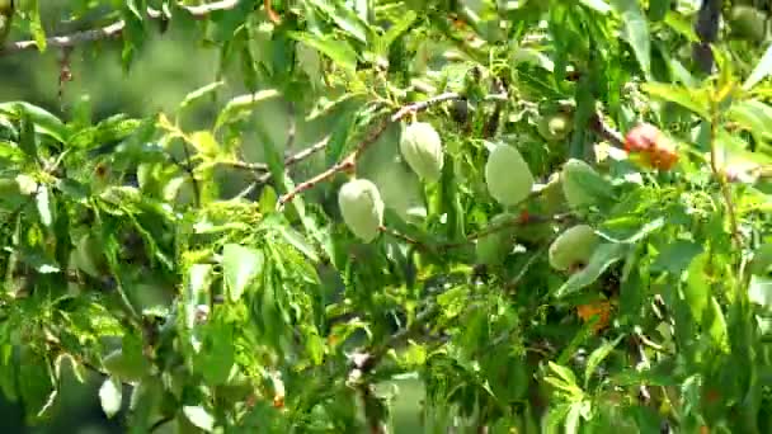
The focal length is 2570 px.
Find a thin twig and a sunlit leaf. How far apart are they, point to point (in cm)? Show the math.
Thin twig: pixel (365, 145), depth ≈ 156.7 cm
Sunlit leaf: pixel (240, 268), depth ≈ 146.1 cm
Offset in the image plane ≈ 10.1 cm
Depth offset = 156.7 - 146.1 = 10.6 cm
Straight-line distance = √(offset in the image plane² + depth offset²) = √(10.1² + 10.6²) = 14.6 cm
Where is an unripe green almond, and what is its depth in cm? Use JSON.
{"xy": [361, 208], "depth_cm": 160.3}
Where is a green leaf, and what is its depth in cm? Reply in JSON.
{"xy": [594, 267], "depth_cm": 142.1}
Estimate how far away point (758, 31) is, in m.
1.976
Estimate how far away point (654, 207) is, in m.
1.410
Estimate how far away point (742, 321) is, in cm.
134.3
